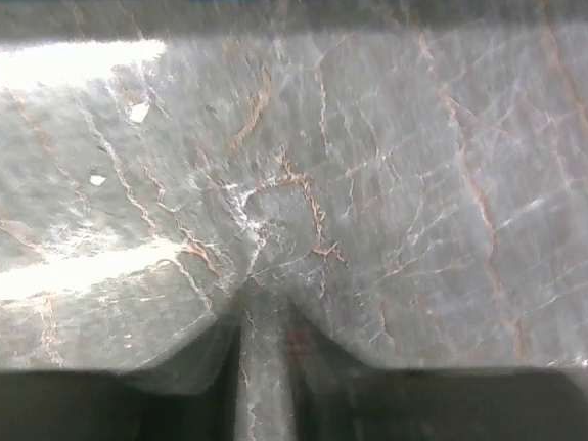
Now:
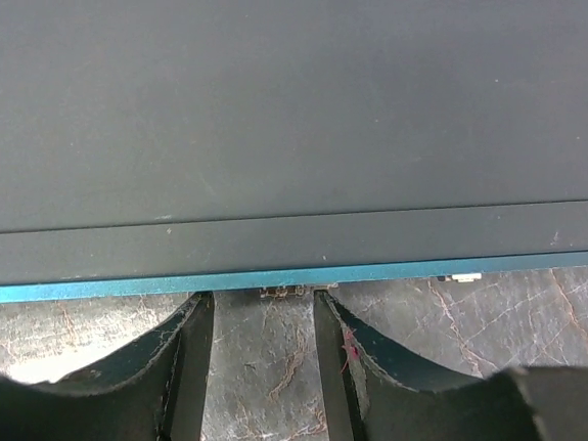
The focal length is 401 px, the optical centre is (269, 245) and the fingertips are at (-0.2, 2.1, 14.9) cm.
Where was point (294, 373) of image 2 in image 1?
[259, 118]
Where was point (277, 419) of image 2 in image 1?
[242, 168]
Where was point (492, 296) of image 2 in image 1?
[475, 34]
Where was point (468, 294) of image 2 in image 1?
[450, 30]
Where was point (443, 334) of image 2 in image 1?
[420, 76]
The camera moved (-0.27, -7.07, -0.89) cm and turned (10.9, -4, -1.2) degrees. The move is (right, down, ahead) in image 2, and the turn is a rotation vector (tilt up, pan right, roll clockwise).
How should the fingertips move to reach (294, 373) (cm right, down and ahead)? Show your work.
Same point in image 1: (259, 118)
Lens distortion: small
Without the rotation = (259, 118) rotated by (-10.9, 4, 1.2) degrees = (289, 198)
Parallax in y = 198 - 373 = -175 px
Pixels from centre = 198 - 245 = -47 px
Depth = (focal length · move down - pixels from centre · move ahead) / parallax = (401 · (-7.07) - (-47) · (-0.89)) / (-175) = (-2835.07 - 41.83) / (-175) = -2876.9 / (-175) = 16.4 cm
Right of the camera = (x - centre x) · depth / focal length = (294 - 269) · 16.4 / 401 = 1.0 cm
Down from the camera = (y - centre y) · depth / focal length = (373 - 245) · 16.4 / 401 = 5.2 cm
Offset = (right, down, depth) - fingertips = (1.0, 5.2, 16.4) - (-0.2, 2.1, 14.9) = (1.2, 3.1, 1.5) cm
Would closing now pinch that exact spot? no
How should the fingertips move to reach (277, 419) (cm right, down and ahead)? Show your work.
Same point in image 1: (242, 168)
Lens distortion: small
Without the rotation = (242, 168) rotated by (-10.9, 4, 1.2) degrees = (271, 245)
Parallax in y = 245 - 419 = -174 px
Pixels from centre = 245 - 245 = 0 px
Depth = (focal length · move down - pixels from centre · move ahead) / parallax = (401 · (-7.07) - 0 · (-0.89)) / (-174) = (-2835.07 - 0) / (-174) = -2835.07 / (-174) = 16.3 cm
Right of the camera = (x - centre x) · depth / focal length = (277 - 269) · 16.3 / 401 = 0.3 cm
Down from the camera = (y - centre y) · depth / focal length = (419 - 245) · 16.3 / 401 = 7.1 cm
Offset = (right, down, depth) - fingertips = (0.3, 7.1, 16.3) - (-0.2, 2.1, 14.9) = (0.5, 5.0, 1.4) cm
Would closing now pinch that exact spot? no
